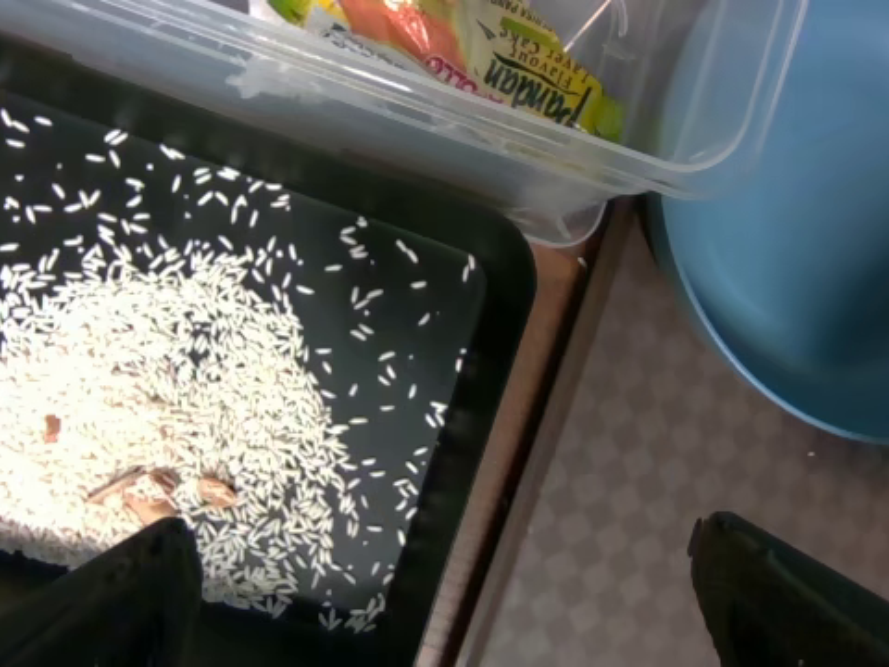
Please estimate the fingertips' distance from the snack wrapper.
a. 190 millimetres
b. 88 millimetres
a.

